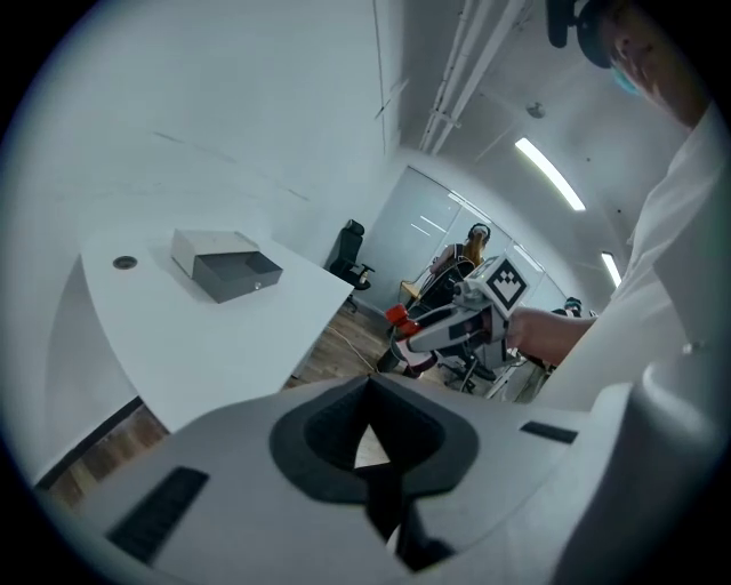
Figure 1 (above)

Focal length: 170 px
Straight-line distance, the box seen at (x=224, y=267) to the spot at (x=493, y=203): 10.5 feet.
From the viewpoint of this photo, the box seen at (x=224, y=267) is 1.4 feet away.
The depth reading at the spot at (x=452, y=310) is 0.8 feet.
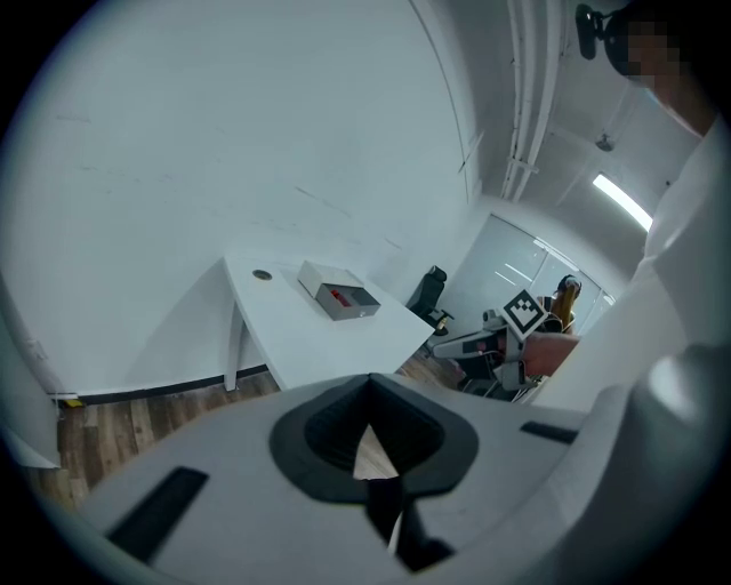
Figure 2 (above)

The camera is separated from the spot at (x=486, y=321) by 0.9 feet.
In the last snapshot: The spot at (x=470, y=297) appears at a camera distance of 7.6 feet.
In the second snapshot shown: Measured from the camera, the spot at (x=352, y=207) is 2.5 feet away.
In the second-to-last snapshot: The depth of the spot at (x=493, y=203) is 7.0 feet.
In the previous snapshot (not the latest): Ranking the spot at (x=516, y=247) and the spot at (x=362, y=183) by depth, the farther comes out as the spot at (x=516, y=247).
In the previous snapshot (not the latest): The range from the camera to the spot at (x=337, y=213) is 5.4 feet.
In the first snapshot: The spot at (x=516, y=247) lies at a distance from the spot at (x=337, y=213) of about 9.2 feet.
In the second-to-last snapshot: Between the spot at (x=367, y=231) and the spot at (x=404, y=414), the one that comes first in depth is the spot at (x=404, y=414).
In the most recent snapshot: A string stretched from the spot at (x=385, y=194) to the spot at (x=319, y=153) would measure 1.5 feet.
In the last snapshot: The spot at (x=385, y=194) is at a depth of 2.8 feet.
